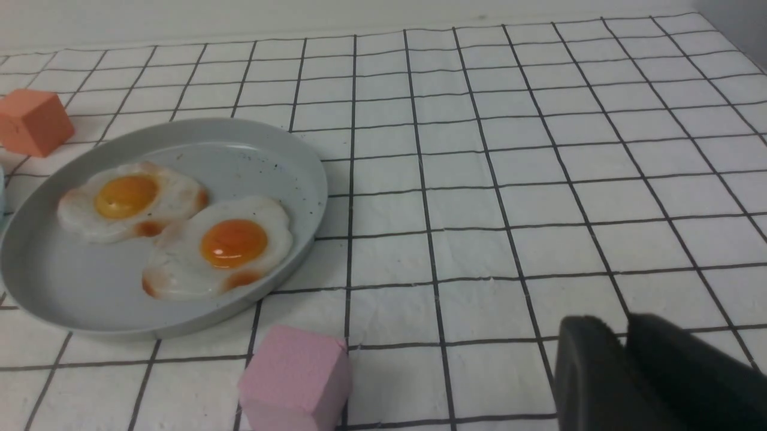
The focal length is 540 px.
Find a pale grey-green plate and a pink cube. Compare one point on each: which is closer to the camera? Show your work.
Pale grey-green plate: pixel (70, 277), depth ~ 30.9 cm
Pink cube: pixel (294, 385), depth ~ 22.0 cm
Compare the depths: 22.0 < 30.9
Answer: pink cube
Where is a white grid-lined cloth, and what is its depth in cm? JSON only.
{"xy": [541, 150], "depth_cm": 38.3}
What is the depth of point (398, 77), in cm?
46.5
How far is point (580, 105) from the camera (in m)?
0.422
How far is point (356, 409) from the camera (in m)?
0.246
